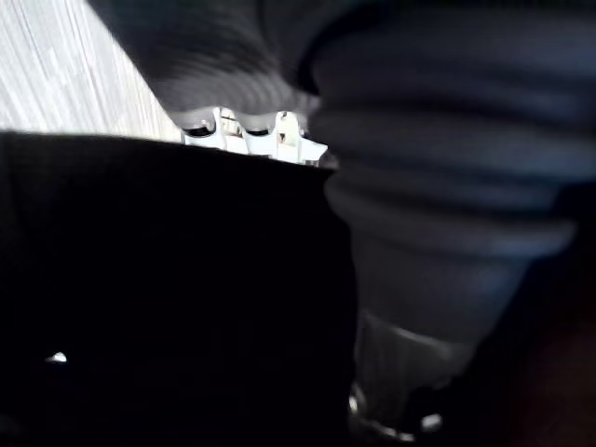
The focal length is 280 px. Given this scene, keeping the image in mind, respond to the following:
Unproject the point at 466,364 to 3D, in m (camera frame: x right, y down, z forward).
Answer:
(0.035, 0.029, 0.061)

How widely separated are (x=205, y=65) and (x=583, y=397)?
0.116 metres

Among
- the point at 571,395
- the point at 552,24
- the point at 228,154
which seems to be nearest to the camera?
the point at 552,24

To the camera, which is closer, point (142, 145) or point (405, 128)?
point (405, 128)

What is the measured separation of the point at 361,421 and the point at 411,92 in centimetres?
7.5

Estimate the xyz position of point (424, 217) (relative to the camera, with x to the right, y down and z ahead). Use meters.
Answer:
(0.021, -0.003, 0.049)

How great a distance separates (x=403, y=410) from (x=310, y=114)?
7.1cm

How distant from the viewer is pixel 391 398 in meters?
0.068

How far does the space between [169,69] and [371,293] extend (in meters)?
0.068

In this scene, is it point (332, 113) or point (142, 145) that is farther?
point (142, 145)

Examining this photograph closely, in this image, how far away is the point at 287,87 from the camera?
6.2 cm

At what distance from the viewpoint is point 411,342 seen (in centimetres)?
6.0

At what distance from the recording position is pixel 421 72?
0.042 metres

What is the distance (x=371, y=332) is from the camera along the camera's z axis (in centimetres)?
6.5

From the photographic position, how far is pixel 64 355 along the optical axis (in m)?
0.084

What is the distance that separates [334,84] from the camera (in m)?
0.049

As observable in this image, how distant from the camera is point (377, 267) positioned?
0.188 ft

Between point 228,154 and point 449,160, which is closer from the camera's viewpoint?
point 449,160

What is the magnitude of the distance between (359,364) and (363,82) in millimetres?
64

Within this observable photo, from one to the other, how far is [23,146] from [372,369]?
0.120 metres

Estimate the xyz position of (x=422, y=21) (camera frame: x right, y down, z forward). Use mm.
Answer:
(16, -29, 39)

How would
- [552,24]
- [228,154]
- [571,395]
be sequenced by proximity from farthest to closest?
[228,154] → [571,395] → [552,24]

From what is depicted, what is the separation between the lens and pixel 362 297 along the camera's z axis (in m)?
0.065
